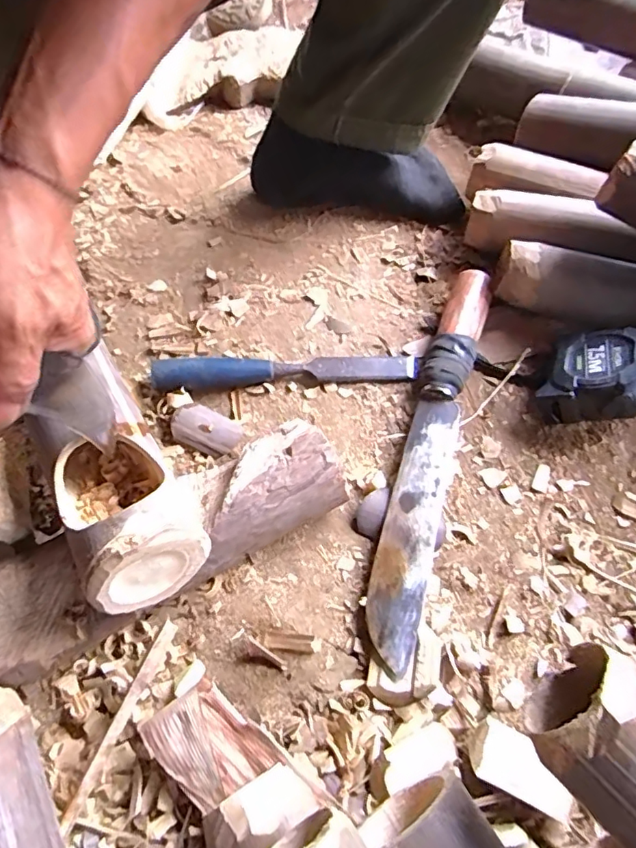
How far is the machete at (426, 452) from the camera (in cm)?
41.8
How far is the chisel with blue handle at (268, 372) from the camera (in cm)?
45.5
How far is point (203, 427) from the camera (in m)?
0.427
